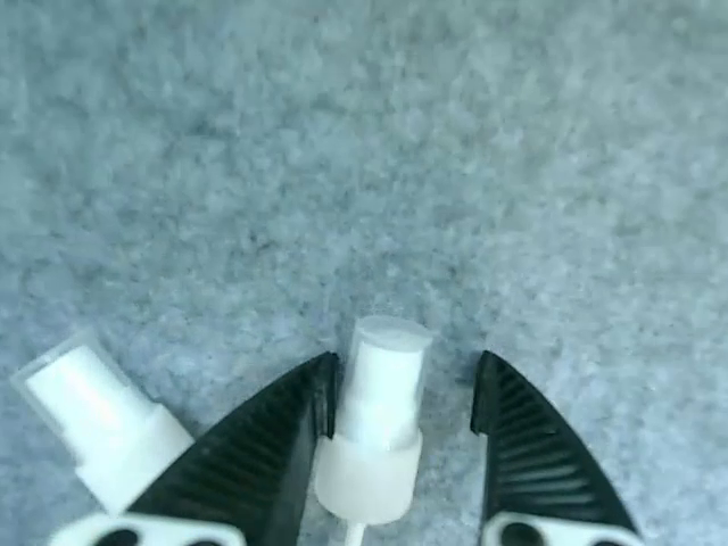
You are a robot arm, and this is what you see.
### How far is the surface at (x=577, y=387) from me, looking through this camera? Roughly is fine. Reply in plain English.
Roughly 5 in.

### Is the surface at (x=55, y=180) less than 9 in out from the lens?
Yes.

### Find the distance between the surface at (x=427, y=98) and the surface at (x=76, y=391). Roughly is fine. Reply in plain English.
Around 4 in, point to point.

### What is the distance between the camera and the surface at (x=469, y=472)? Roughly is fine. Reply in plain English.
Close to 5 in.

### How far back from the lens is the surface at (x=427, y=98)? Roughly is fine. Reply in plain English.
The depth is 4 in.

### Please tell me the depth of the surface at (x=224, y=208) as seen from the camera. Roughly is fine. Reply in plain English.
The camera is 5 in from the surface at (x=224, y=208).

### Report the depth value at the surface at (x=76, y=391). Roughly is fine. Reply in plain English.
Depth: 4 in.

